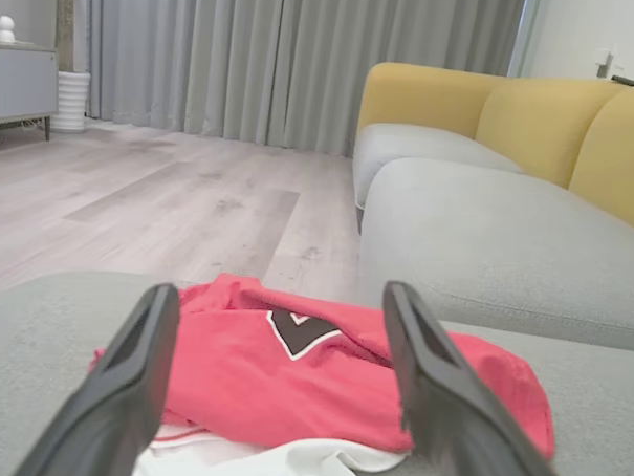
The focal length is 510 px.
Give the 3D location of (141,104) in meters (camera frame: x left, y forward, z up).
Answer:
(1.285, 3.732, 0.986)

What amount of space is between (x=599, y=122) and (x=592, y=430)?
1470mm

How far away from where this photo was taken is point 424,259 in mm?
749

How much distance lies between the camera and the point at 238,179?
2.568 m

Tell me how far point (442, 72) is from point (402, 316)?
298.4 centimetres

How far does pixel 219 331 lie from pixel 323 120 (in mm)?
3548

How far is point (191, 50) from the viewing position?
11.899 feet

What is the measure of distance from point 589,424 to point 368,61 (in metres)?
3.540

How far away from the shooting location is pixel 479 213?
95.7cm

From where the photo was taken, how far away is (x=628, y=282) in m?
0.726

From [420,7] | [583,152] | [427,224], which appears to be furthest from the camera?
[420,7]

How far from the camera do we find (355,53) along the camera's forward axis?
3598 millimetres

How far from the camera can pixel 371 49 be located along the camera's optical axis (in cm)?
358.7

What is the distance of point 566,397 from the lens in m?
0.364

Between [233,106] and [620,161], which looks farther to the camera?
[233,106]

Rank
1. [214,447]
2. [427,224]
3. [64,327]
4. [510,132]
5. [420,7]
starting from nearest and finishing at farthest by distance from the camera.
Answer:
[214,447] → [64,327] → [427,224] → [510,132] → [420,7]

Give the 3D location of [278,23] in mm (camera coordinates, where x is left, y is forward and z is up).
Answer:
(265, 3557, 1467)

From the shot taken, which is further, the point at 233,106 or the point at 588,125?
the point at 233,106

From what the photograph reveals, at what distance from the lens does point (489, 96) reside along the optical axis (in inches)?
106.29

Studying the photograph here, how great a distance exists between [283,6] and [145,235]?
2.484 m

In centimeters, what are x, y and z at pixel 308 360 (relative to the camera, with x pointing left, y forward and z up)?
(0.5, 31.0, -7.4)

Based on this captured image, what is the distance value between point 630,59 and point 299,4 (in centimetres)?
216.9

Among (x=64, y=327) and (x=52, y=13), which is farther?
(x=52, y=13)
